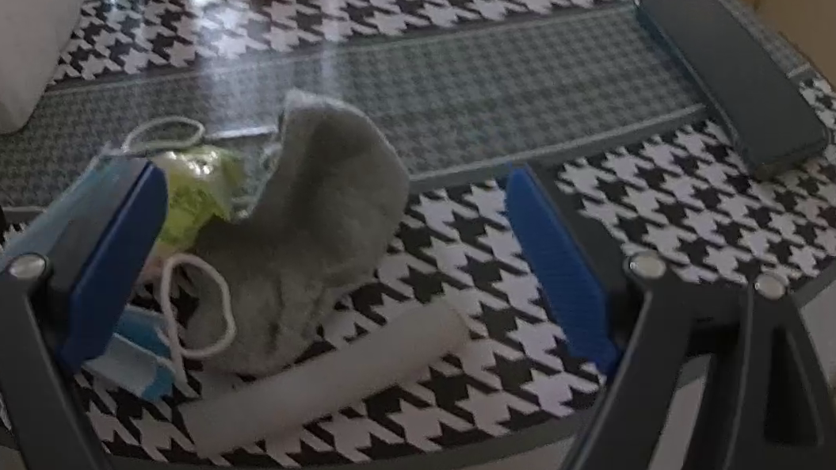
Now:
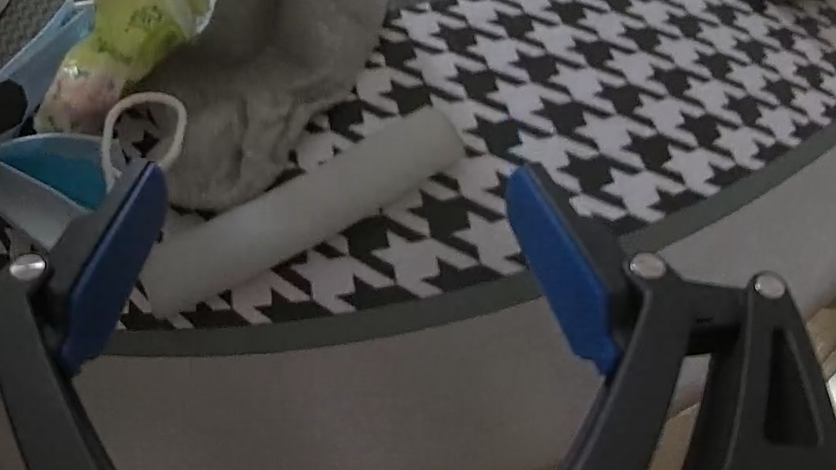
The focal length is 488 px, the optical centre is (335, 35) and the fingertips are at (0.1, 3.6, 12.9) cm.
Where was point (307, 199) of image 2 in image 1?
[335, 372]
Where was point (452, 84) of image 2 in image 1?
[461, 273]
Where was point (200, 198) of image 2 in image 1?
[241, 365]
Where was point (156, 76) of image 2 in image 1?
[197, 245]
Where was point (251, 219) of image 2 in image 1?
[286, 385]
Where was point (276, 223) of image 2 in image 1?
[307, 389]
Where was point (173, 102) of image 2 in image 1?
[215, 276]
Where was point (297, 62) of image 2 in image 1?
[328, 249]
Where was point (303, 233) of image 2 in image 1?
[330, 399]
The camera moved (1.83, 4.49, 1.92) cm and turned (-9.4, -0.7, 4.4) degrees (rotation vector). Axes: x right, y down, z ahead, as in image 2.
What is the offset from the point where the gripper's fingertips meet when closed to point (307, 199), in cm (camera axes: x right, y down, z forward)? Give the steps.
In image 1: (335, 372)
Lens distortion: too large to triangulate
Estimated depth ≈ 13.7 cm
Right of the camera ≈ -0.8 cm
Down from the camera ≈ 4.8 cm
From the fingertips = (right, down, depth) - fingertips = (-0.8, 4.8, 13.7) - (0.1, 3.6, 12.9) = (-0.9, 1.2, 0.8) cm
Between the fingers? maybe
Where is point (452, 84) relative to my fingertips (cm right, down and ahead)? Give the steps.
In image 1: (461, 273)
Lens distortion: too large to triangulate
Estimated depth ≈ 17.0 cm
Right of the camera = (x - centre x) · depth / focal length = (452 - 335) · 17.0 / 488 = 4.1 cm
Down from the camera = (y - centre y) · depth / focal length = (84 - 35) · 17.0 / 488 = 1.7 cm
From the fingertips = (right, down, depth) - fingertips = (4.1, 1.7, 17.0) - (0.1, 3.6, 12.9) = (4.0, -1.9, 4.1) cm
Between the fingers? no
